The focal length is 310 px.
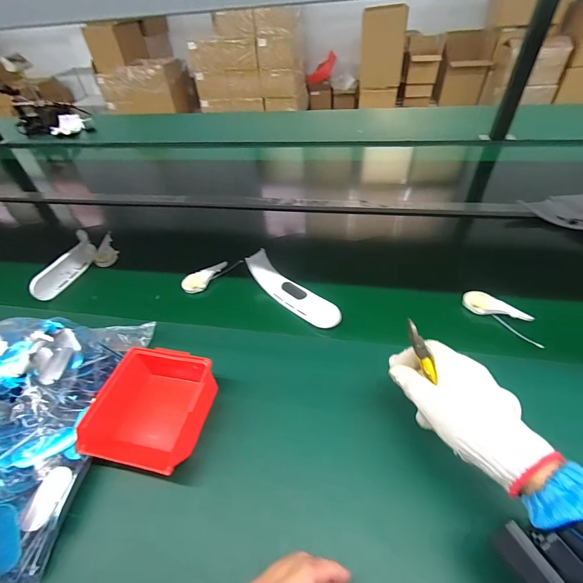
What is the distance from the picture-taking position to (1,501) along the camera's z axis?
0.320 meters

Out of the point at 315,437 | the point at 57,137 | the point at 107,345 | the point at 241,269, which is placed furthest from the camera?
the point at 57,137

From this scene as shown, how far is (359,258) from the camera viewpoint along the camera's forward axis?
1027 millimetres

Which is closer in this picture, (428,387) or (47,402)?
(428,387)

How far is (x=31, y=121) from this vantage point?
1358 millimetres

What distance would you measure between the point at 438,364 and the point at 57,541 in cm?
44.8

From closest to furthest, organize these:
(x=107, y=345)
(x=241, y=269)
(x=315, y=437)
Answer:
(x=107, y=345) < (x=315, y=437) < (x=241, y=269)

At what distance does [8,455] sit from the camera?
33.8cm

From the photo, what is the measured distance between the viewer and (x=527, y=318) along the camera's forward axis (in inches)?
19.19

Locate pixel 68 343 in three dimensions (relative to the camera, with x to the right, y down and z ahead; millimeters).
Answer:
(-319, 74, 445)

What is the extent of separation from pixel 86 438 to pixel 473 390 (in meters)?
0.436

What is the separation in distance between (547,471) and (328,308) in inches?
13.23

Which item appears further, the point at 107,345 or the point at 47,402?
the point at 107,345

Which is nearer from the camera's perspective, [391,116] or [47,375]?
[47,375]

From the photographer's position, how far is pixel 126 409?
41.1cm

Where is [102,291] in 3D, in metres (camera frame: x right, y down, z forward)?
(-0.394, 0.000, 0.647)

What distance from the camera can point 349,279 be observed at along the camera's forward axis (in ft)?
3.419

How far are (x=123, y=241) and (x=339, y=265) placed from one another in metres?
0.634

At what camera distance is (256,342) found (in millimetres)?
553

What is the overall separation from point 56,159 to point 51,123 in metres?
0.209

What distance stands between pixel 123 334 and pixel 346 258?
0.725 meters

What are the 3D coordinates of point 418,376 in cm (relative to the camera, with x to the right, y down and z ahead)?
(13.8, 9.3, 33.7)

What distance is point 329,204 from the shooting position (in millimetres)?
816
